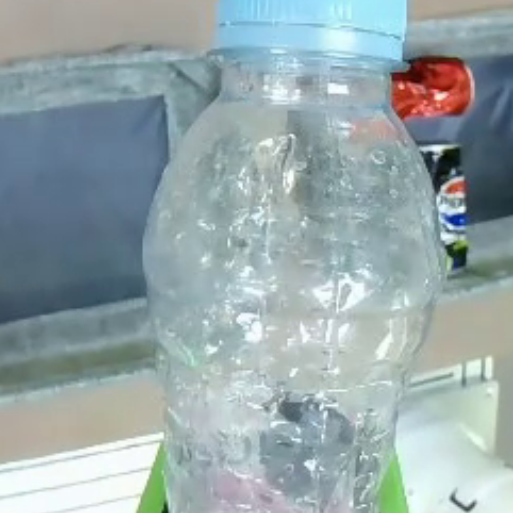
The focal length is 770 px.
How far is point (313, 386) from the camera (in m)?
0.108
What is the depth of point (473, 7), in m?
0.649
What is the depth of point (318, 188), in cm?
10.6
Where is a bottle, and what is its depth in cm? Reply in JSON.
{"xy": [292, 247], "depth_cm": 10.5}
